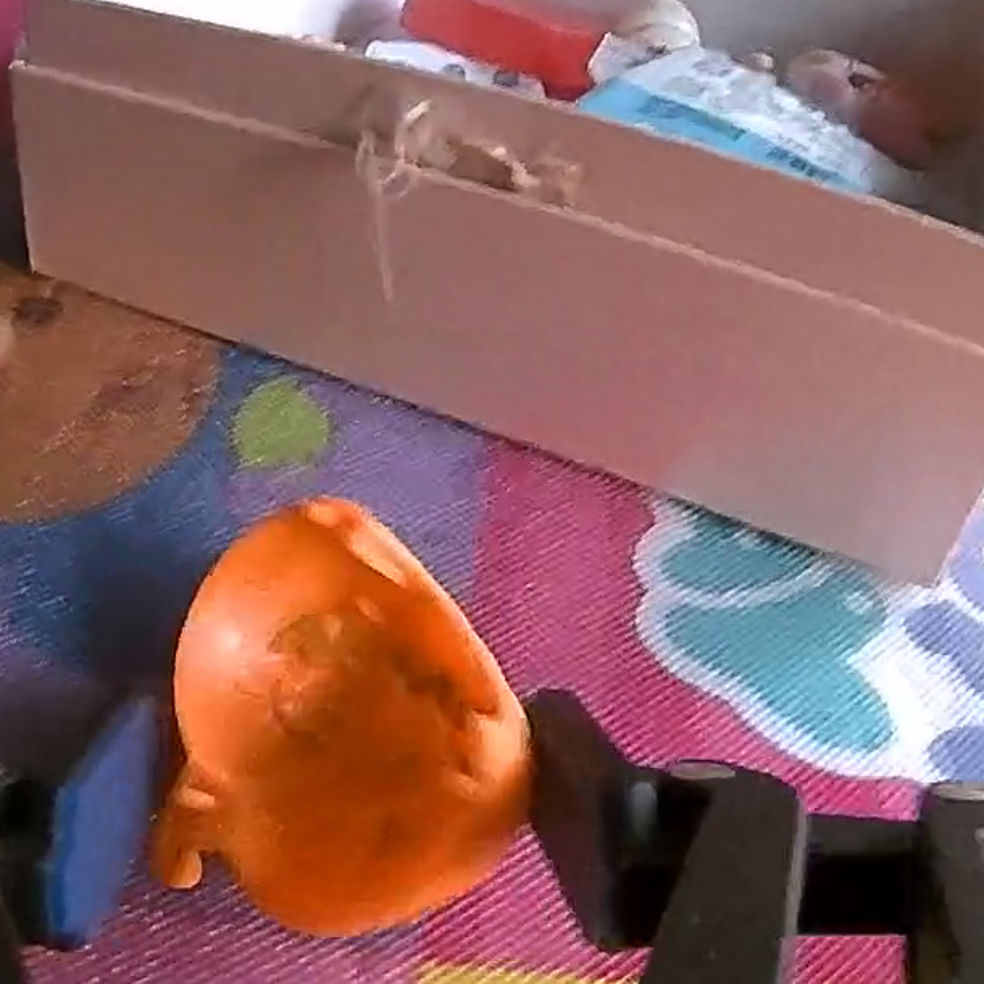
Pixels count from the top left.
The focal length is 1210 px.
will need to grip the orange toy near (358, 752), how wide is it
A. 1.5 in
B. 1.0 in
A.

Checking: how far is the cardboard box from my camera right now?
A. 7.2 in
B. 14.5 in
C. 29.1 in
A.

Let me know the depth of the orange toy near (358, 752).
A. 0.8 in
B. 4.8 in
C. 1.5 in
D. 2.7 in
B.

